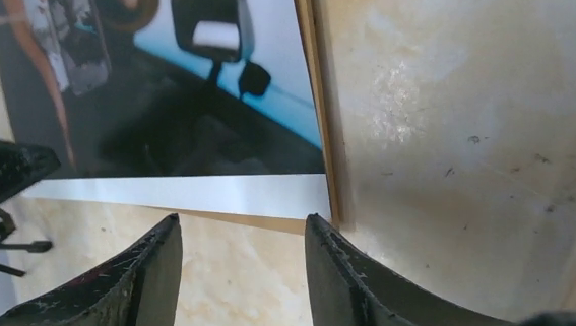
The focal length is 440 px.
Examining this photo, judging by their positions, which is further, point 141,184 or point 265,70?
point 141,184

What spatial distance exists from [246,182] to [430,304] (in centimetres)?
11.5

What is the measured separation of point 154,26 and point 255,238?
111 mm

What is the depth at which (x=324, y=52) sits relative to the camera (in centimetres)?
14.8

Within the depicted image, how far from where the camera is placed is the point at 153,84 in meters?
0.219

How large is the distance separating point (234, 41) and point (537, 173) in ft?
0.371

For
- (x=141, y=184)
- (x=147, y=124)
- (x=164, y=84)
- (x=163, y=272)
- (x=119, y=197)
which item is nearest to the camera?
(x=163, y=272)

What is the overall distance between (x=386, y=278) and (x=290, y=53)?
88 mm

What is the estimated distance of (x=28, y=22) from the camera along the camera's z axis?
327 mm

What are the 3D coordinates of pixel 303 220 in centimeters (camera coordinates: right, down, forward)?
(0.5, 2.2, 17.0)

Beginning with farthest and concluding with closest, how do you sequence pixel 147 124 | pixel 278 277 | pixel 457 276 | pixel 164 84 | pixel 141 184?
pixel 141 184, pixel 147 124, pixel 164 84, pixel 278 277, pixel 457 276

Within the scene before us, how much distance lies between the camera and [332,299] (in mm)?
101

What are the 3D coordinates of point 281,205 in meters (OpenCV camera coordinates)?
(-0.003, 0.017, 0.172)

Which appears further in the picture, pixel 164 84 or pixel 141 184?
pixel 141 184

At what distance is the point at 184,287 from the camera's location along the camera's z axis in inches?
9.83

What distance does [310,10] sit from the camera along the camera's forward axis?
5.77 inches

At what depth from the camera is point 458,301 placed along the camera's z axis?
0.134 m

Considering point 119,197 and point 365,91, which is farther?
point 119,197

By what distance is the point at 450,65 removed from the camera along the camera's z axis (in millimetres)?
121

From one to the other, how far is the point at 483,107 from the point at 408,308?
0.064 m

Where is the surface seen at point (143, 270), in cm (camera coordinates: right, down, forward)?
(-3.1, 2.3, 9.2)

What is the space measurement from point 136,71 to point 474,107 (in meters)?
0.173

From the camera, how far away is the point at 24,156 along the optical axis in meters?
0.207
